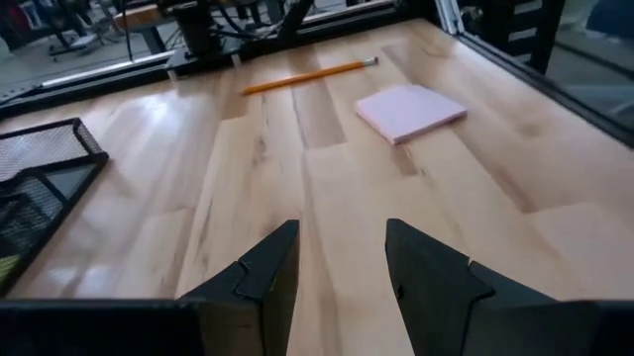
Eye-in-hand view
How much greater is the camera distance to pixel (402,53) than to pixel (259,197) (cm)? Leave out the unit. -> 16.3
Which one is closer to the lens, pixel (617,194) or pixel (148,20), in this image? -> pixel (617,194)
Which object lies further away from the lens, pixel (423,271) or pixel (133,223)? -> pixel (133,223)
How far is pixel (347,185) from me, looking through this camera (cm)? Leave out the unit. -> 25.0
Please determine how far apart pixel (148,20) and pixel (259,197) are. Give it in cm. Leave out the unit. -> 146.2
Find the real distance, not the image one, between pixel (617,194) and pixel (423,271). Give it in cm. Leave out the unit. -> 20.2
